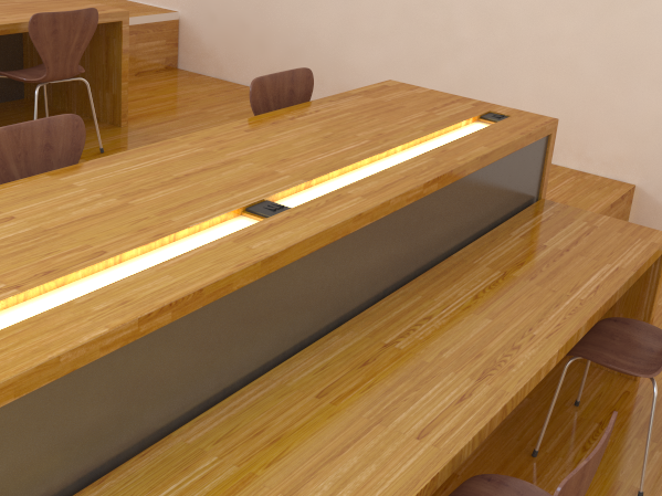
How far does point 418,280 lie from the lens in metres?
2.97

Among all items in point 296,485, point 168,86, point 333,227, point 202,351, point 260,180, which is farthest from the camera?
point 168,86

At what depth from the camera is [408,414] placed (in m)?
2.26

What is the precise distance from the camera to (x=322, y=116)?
3.43 meters

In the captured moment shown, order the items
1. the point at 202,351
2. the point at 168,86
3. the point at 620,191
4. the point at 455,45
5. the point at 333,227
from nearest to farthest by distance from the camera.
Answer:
the point at 202,351, the point at 333,227, the point at 620,191, the point at 455,45, the point at 168,86

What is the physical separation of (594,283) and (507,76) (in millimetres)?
2473

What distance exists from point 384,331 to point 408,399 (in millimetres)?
342

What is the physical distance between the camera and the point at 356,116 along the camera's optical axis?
3472mm

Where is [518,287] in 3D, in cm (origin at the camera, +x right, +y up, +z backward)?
(58, -12, -297)

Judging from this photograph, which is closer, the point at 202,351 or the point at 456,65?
the point at 202,351

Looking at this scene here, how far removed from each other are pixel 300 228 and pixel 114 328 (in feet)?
2.21

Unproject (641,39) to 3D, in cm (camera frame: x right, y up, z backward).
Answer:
(157, 105, -483)

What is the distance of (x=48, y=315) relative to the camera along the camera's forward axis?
6.25ft

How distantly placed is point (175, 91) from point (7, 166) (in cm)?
337

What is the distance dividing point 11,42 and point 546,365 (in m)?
3.88

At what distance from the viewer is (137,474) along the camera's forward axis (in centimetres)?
198

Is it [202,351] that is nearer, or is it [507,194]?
[202,351]

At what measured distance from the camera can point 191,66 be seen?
256 inches

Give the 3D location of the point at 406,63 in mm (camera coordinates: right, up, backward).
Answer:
(434, 1065, -5613)

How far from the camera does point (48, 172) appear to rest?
104 inches

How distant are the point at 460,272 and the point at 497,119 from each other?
841 mm

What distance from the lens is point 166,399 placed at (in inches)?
82.7

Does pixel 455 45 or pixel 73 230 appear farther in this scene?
pixel 455 45
